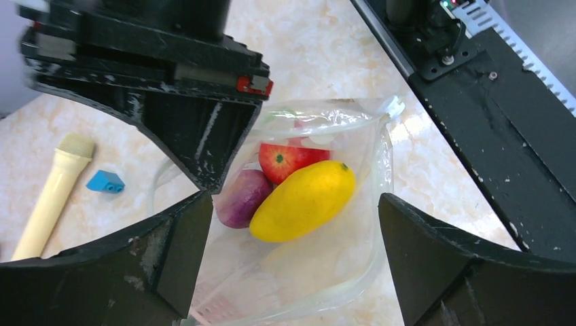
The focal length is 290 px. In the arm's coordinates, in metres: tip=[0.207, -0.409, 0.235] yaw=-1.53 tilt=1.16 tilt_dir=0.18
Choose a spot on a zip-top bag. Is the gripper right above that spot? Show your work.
Zip-top bag: at (318, 268)
Spot straight below the gripper: (336, 220)
Error right in the picture ≈ -0.039 m
Error up in the picture ≈ -0.048 m
Picture right, in the arm's axes = (cos(yaw), sin(yaw)) = (cos(-1.53), sin(-1.53)) = (0.041, -0.999)
Picture up, in the arm's axes = (-sin(yaw), cos(yaw)) = (0.999, 0.041)
Move = error right × picture right + error up × picture up = -0.039 × (0.041, -0.999) + (-0.048) × (0.999, 0.041) = (-0.050, 0.037) m
Target = tip + move = (0.207, -0.409) + (-0.050, 0.037) = (0.157, -0.372) m
Distance to move = √((-0.050)² + 0.037²) = 0.062 m
Lined up (within 0.02 m)? 0.062 ≥ 0.02, so no
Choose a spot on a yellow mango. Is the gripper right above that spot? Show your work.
Yellow mango: at (303, 201)
Spot straight below the gripper: (336, 220)
Error right in the picture ≈ -0.022 m
Error up in the picture ≈ 0.015 m
Picture right, in the arm's axes = (cos(yaw), sin(yaw)) = (cos(-1.53), sin(-1.53)) = (0.041, -0.999)
Picture up, in the arm's axes = (-sin(yaw), cos(yaw)) = (0.999, 0.041)
Move = error right × picture right + error up × picture up = -0.022 × (0.041, -0.999) + 0.015 × (0.999, 0.041) = (0.014, 0.023) m
Target = tip + move = (0.207, -0.409) + (0.014, 0.023) = (0.221, -0.386) m
Distance to move = √(0.014² + 0.023²) = 0.027 m
Lined up (within 0.02 m)? 0.027 ≥ 0.02, so no
